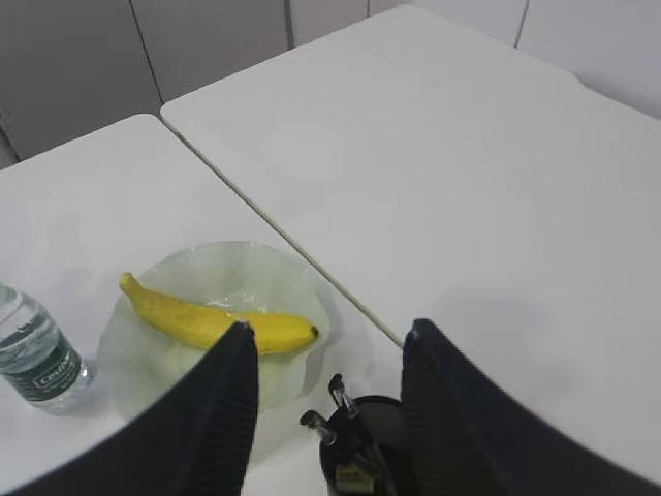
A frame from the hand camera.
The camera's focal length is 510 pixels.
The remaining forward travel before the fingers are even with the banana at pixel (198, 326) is 34.0 centimeters.
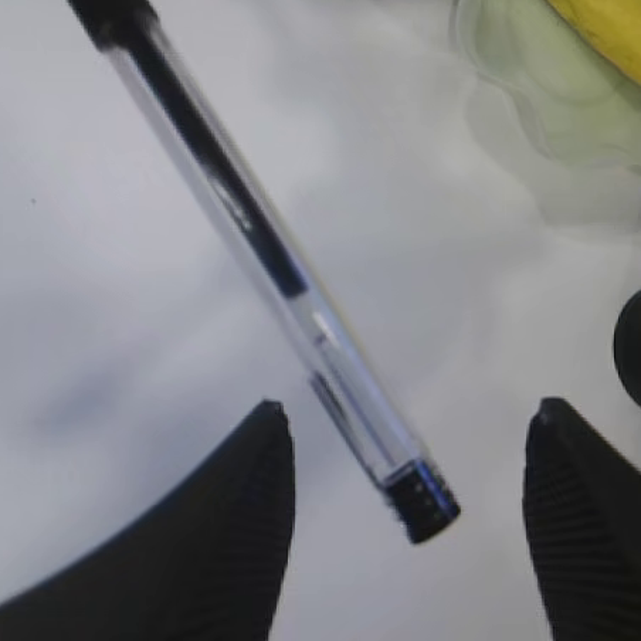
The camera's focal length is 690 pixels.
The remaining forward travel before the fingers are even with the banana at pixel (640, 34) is 32.1 centimeters.
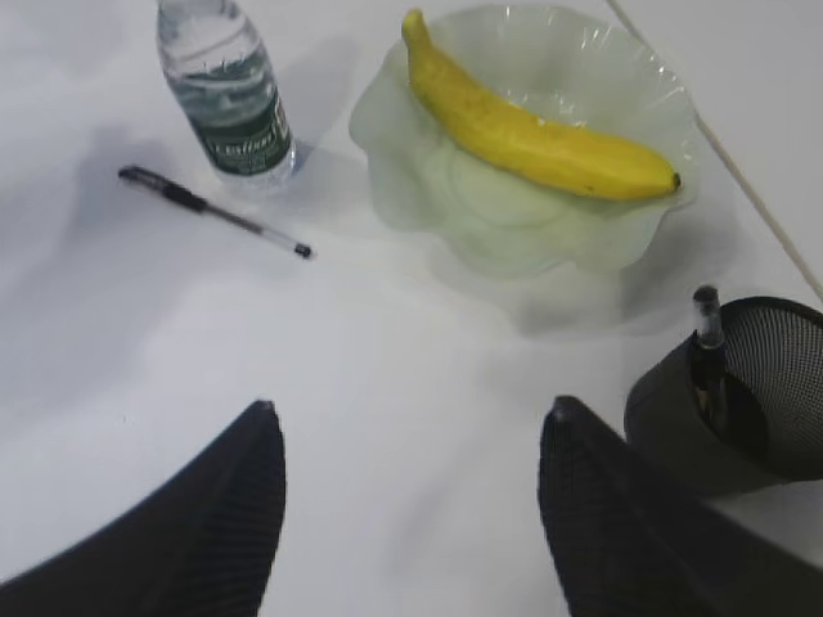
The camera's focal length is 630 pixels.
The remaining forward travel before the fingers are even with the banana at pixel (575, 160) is 29.9 centimeters.
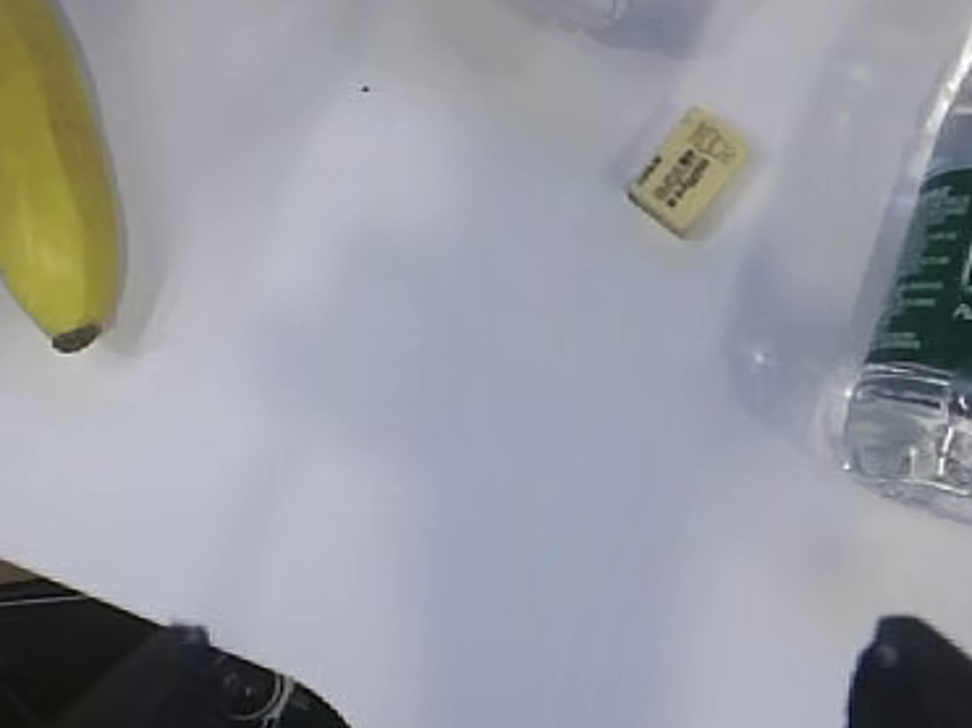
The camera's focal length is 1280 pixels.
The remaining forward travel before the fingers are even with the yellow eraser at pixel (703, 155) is 26.5 centimeters.
